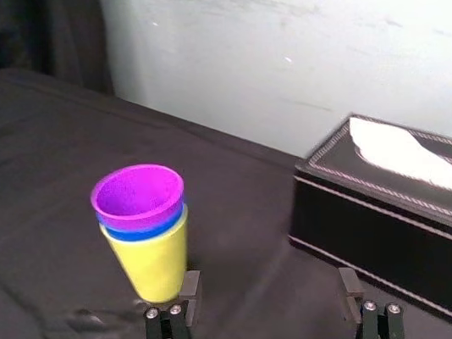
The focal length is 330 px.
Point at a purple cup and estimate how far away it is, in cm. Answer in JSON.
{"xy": [138, 194], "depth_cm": 27.1}
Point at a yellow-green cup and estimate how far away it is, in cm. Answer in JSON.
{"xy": [155, 263], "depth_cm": 24.9}
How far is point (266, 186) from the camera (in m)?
0.414
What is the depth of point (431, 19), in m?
0.508
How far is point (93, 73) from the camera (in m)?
0.887
